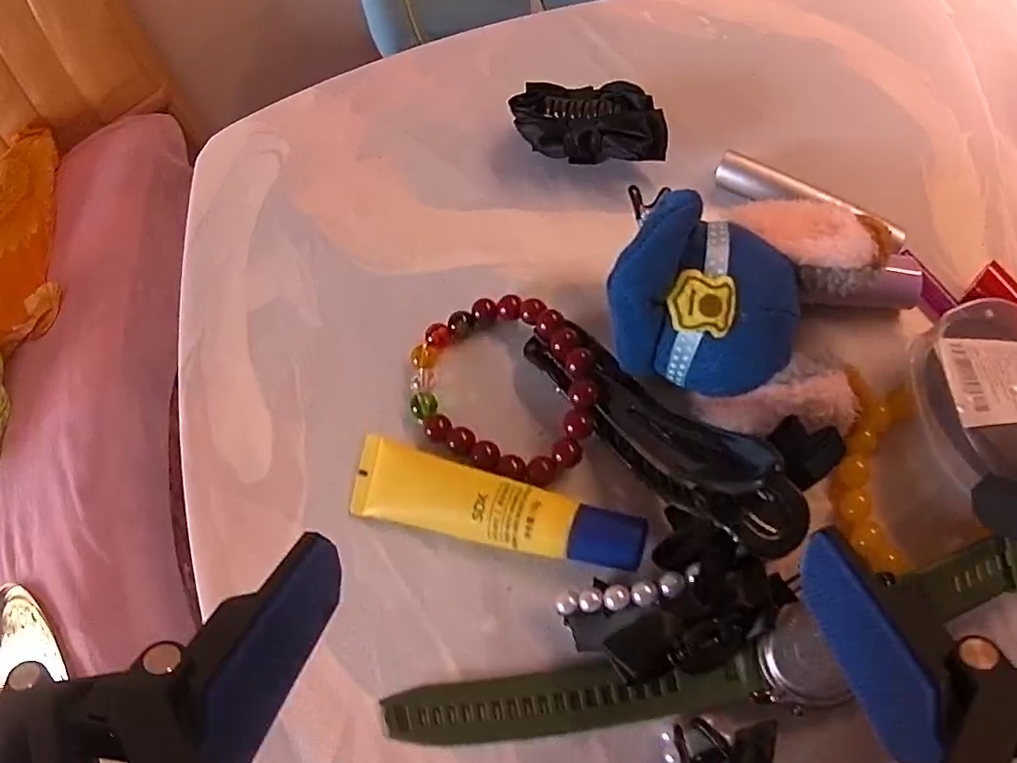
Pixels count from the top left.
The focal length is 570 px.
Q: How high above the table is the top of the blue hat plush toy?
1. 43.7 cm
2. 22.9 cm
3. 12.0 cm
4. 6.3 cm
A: 4. 6.3 cm
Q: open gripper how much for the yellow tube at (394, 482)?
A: 2.1 cm
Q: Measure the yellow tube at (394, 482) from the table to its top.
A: 1.8 cm
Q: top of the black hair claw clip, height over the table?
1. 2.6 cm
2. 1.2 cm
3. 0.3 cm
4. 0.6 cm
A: 1. 2.6 cm
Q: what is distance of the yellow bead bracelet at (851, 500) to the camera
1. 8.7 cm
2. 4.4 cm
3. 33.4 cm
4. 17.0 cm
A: 4. 17.0 cm
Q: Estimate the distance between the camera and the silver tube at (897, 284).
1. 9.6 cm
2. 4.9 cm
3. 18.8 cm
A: 3. 18.8 cm
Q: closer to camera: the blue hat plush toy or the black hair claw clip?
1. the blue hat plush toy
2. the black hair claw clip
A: 1. the blue hat plush toy
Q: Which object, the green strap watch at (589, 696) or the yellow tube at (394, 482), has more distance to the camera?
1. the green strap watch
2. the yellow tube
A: 2. the yellow tube
